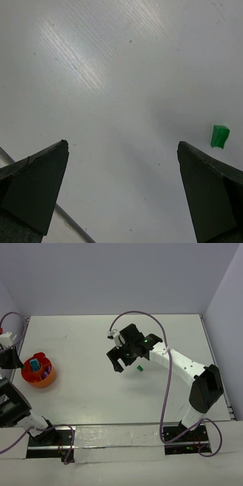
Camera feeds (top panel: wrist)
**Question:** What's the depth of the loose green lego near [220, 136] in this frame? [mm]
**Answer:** 270 mm

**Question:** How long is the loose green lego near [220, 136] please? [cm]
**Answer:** 3.1 cm

